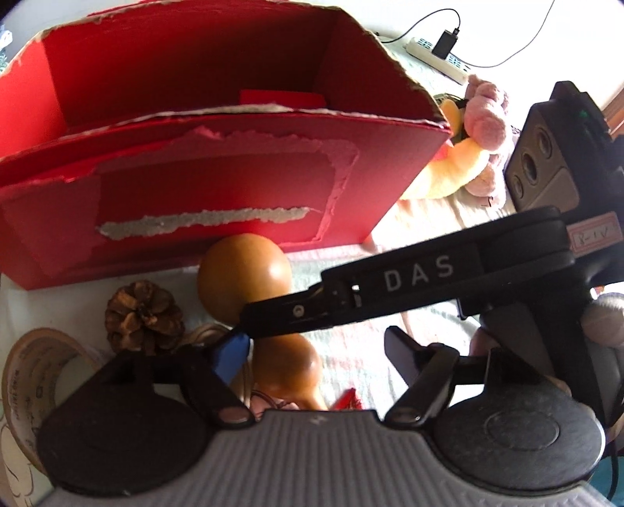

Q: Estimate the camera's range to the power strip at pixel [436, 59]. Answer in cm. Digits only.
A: 50.0
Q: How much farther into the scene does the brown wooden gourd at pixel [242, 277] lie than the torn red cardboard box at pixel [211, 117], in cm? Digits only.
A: 4.3
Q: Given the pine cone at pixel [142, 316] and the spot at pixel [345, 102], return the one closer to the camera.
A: pine cone at pixel [142, 316]
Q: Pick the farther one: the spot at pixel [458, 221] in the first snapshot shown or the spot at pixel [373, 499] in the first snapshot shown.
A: spot at pixel [458, 221] in the first snapshot shown
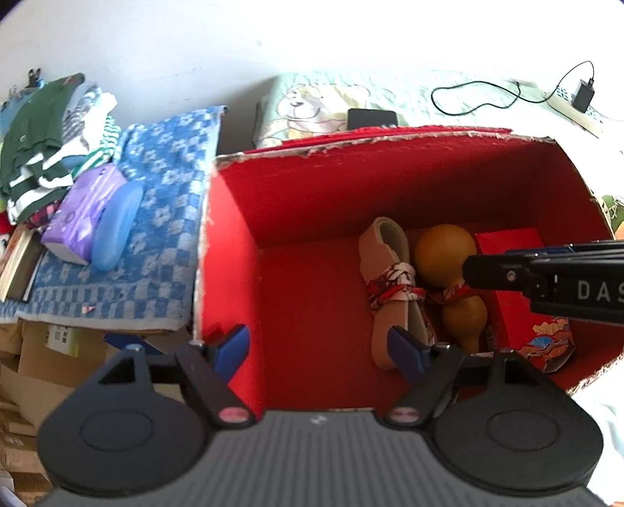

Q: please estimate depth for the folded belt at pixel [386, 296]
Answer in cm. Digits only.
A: 22.8
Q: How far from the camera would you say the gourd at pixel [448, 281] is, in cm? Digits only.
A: 22.5
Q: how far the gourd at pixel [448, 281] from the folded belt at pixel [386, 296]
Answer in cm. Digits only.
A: 5.5
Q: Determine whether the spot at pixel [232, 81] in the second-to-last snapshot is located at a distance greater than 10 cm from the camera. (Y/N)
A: Y
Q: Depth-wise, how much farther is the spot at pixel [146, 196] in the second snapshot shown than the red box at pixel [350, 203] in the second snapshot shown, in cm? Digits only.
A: 13.2
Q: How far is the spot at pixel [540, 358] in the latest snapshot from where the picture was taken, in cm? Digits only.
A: 17.9
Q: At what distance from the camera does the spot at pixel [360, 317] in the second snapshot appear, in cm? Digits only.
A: 25.9
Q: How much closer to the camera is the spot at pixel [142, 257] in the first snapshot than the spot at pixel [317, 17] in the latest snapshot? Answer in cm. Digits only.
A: 22.5
